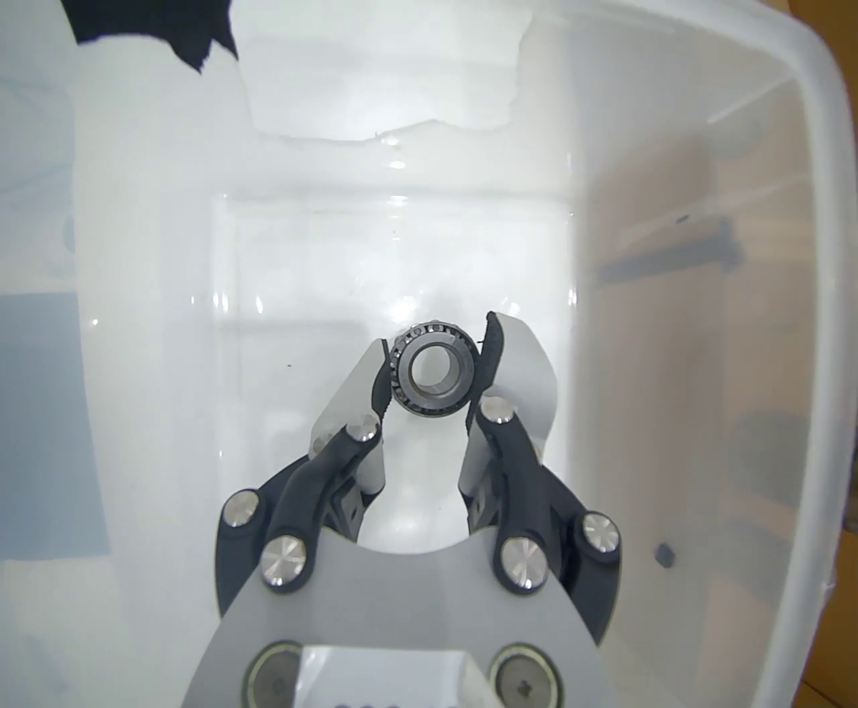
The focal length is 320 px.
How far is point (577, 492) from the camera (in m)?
0.160
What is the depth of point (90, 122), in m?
0.124
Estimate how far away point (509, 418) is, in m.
0.085
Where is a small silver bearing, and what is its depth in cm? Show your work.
Location: (436, 399)
Opposite edges: (422, 415), (441, 322)
Size in the image = √((441 − 422)² + (415 − 322)²) = 95 px
Physical size ≈ 3.7 cm
Distance = focal length × physical size / size in the image = 320 × 3.7 / 95 = 12.5 cm
